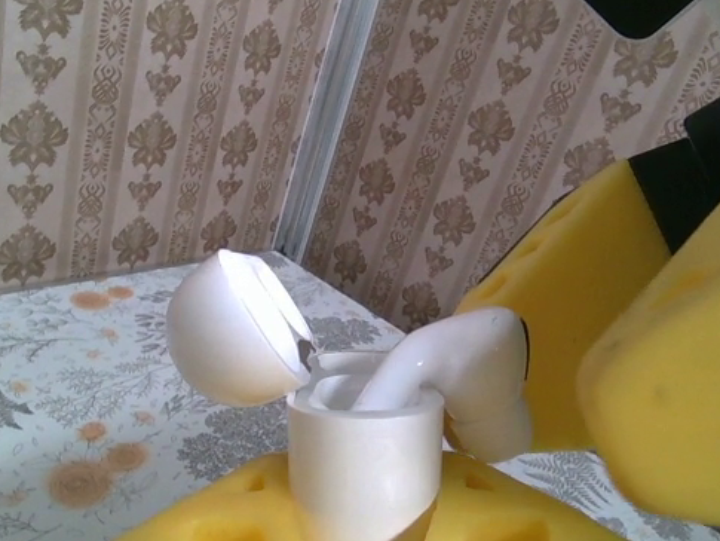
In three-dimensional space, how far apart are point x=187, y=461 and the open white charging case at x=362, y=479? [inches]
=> Roughly 17.7 in.
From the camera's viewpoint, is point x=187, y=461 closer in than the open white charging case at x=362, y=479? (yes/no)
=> No.
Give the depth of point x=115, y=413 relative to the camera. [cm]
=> It's roughly 49.5 cm from the lens.
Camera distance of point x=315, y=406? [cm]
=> Around 7.4 cm.
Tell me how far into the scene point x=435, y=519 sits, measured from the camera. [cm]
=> About 6.9 cm from the camera.
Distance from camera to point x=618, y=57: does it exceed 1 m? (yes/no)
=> No.
